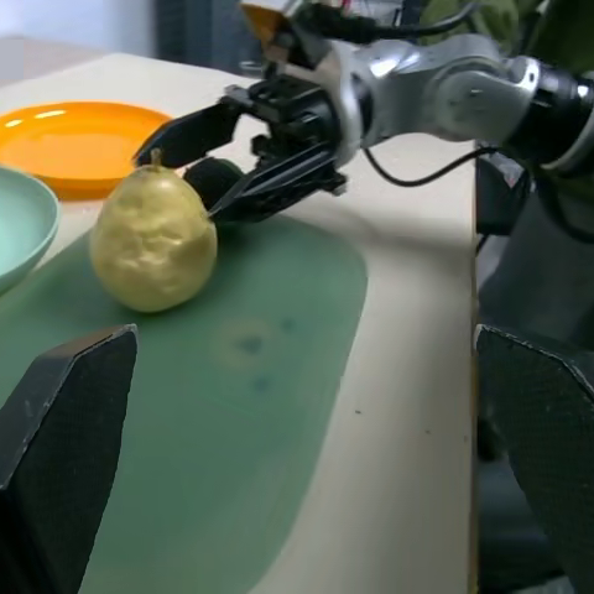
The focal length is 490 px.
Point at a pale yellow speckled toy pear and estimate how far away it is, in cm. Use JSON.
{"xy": [152, 235], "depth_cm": 26.0}
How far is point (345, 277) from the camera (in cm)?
35.9
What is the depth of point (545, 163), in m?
0.333
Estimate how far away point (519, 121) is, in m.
0.309
